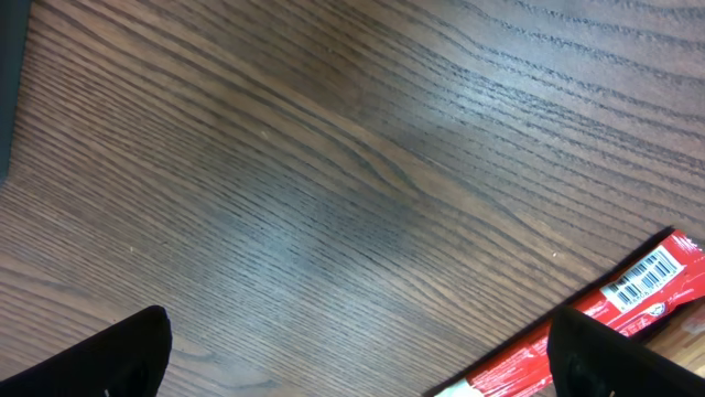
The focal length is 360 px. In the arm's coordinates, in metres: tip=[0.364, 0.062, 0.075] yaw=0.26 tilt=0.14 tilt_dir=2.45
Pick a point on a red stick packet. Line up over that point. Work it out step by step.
Red stick packet: at (662, 282)
Going straight down, the gripper lands at: (366, 212)
Offset right in the image ≈ 0.138 m
Offset up in the image ≈ -0.026 m
Image right, in the arm's axes = (cos(yaw), sin(yaw)) = (cos(0.26), sin(0.26)) = (0.966, 0.257)
Image up, in the arm's axes = (-sin(yaw), cos(yaw)) = (-0.257, 0.966)
Move = offset right × image right + offset up × image up = 0.138 × (0.966, 0.257) + (-0.026) × (-0.257, 0.966) = (0.140, 0.010) m
New position = tip + move = (0.364, 0.062) + (0.140, 0.010) = (0.504, 0.072) m
Length of the move = √(0.140² + 0.010²) = 0.140 m
Already lined up (within 0.02 m)? 0.140 ≥ 0.02, so no
